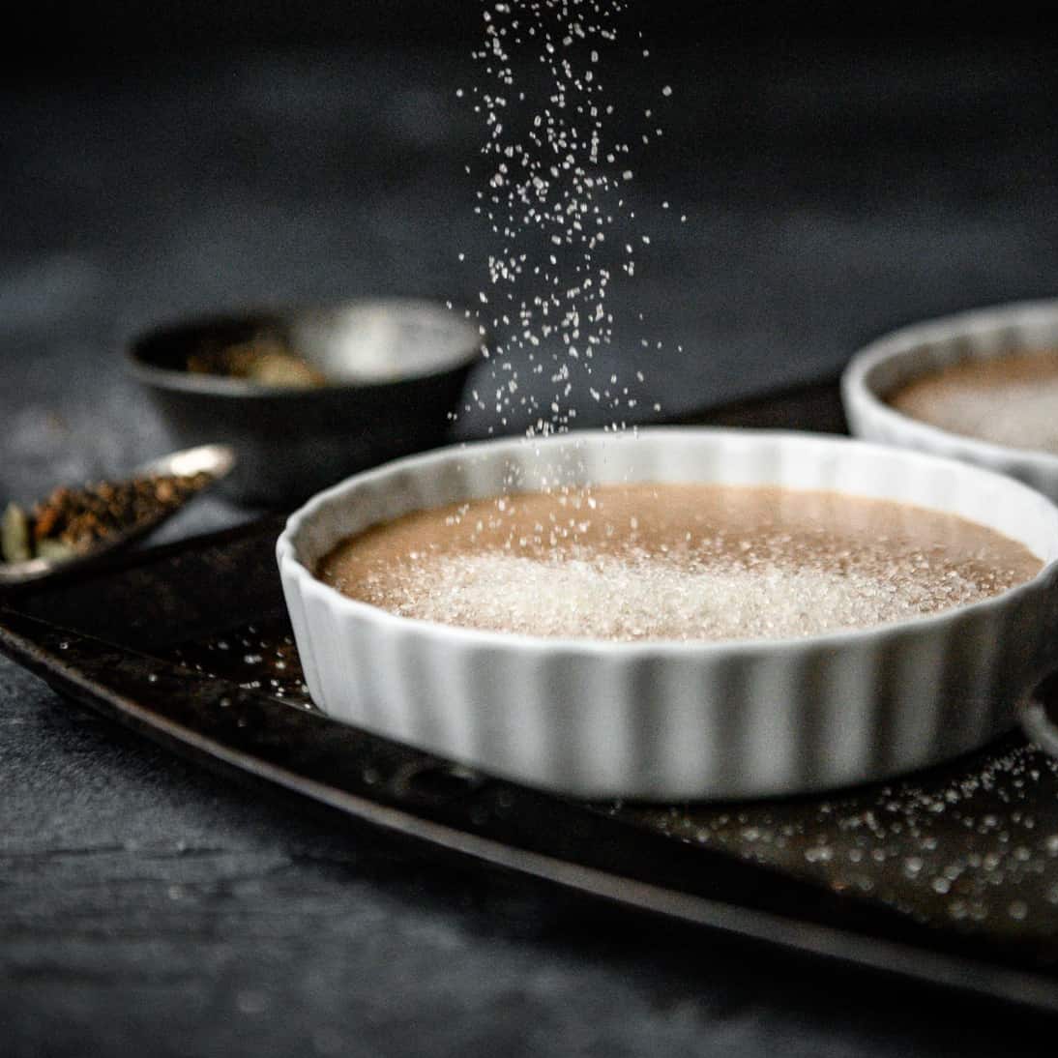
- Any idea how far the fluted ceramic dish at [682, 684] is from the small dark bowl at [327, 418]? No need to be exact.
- 20 cm.
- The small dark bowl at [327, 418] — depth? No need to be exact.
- 68 cm.
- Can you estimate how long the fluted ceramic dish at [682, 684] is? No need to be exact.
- 12 cm.
